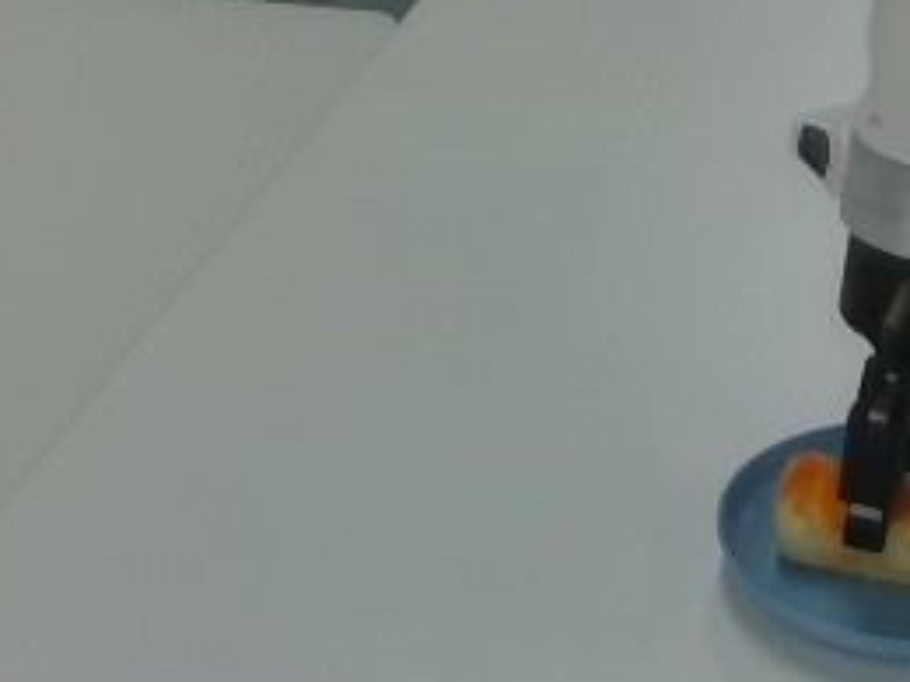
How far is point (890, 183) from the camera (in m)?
0.975
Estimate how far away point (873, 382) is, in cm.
103.8
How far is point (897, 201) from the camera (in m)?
0.978
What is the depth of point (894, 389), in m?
1.035
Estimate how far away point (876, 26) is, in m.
0.953
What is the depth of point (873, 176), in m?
0.983
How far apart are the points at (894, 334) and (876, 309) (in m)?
0.014
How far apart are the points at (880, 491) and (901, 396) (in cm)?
4.7
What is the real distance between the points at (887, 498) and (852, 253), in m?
0.121
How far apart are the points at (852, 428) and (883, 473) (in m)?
0.030
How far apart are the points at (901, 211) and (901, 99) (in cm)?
5.3
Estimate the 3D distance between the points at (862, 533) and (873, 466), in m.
0.060
